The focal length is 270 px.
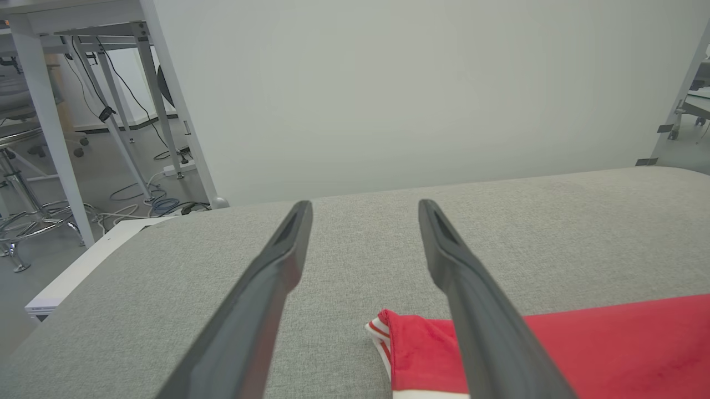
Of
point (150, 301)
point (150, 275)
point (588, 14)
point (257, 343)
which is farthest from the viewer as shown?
point (588, 14)

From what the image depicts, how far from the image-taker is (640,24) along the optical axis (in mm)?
536

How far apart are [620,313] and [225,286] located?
38.4 centimetres

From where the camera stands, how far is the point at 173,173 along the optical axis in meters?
1.58

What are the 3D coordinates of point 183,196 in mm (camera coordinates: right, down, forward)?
(-859, 36, 1343)

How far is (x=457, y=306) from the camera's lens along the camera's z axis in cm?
7.4

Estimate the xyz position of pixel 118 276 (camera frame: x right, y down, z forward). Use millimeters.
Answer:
(-304, 113, 337)

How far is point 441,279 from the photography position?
8.4 cm

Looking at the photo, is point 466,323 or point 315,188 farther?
point 315,188

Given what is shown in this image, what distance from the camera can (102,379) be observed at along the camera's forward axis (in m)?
0.22

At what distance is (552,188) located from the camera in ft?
1.48

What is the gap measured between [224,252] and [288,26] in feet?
1.51

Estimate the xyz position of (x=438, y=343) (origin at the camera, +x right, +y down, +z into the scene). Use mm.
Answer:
(63, 116, 200)

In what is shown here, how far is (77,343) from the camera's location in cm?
25.1

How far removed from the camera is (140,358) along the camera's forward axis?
232mm

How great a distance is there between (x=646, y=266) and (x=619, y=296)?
6.9 centimetres

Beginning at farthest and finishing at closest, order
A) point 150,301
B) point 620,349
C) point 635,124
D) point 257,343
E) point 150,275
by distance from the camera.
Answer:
point 635,124 → point 150,275 → point 150,301 → point 620,349 → point 257,343

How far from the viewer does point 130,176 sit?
1631 mm

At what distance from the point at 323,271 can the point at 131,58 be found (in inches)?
125.48

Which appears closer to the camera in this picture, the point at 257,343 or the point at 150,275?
the point at 257,343

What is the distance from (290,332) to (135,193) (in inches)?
63.92

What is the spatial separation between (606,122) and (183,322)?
92.5 cm

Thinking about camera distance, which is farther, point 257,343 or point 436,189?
point 436,189
